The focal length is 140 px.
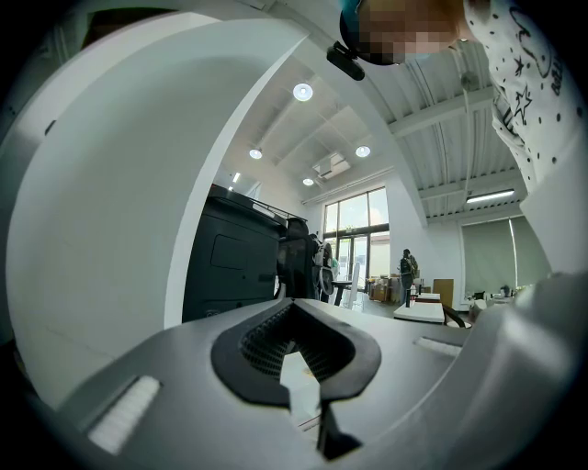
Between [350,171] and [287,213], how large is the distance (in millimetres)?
3344

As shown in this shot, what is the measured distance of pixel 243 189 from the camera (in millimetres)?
5880

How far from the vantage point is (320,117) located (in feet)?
12.089

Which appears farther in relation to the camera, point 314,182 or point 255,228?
point 314,182

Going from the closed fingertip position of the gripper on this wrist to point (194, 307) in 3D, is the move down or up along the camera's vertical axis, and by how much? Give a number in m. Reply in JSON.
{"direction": "down", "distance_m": 0.217}

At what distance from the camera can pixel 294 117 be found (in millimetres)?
3817

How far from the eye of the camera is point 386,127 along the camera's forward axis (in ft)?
3.739

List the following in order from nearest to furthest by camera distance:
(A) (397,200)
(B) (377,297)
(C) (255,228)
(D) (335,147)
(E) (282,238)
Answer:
(C) (255,228), (E) (282,238), (B) (377,297), (A) (397,200), (D) (335,147)

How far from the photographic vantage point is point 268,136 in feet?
15.205

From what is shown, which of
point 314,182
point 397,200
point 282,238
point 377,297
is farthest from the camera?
point 314,182

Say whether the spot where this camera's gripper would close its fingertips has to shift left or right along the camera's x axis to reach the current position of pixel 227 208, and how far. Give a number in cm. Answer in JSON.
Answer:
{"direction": "left", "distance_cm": 27.4}

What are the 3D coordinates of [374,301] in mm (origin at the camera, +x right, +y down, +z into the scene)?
(2289, 1997, 3370)

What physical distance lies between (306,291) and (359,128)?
5138 mm

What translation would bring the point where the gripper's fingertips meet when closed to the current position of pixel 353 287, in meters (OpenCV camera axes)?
(0.189, 0.134, 0.310)

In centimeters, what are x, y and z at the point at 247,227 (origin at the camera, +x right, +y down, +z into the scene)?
(-20.5, -1.9, 59.5)

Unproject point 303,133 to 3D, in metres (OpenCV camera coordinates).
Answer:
(0.355, -3.563, 4.403)

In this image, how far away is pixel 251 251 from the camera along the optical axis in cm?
60.1

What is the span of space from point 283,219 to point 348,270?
529.1cm

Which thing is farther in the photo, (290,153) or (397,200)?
(290,153)

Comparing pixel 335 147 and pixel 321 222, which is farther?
pixel 321 222

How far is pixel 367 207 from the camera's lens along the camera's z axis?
5.130 meters

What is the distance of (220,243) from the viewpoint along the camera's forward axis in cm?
49.3

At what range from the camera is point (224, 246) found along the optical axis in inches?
19.78

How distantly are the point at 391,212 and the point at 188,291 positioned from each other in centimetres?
539.1

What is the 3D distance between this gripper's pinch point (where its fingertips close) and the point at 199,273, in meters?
0.476

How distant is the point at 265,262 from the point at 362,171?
18.548 feet

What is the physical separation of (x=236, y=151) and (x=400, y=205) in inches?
258.13
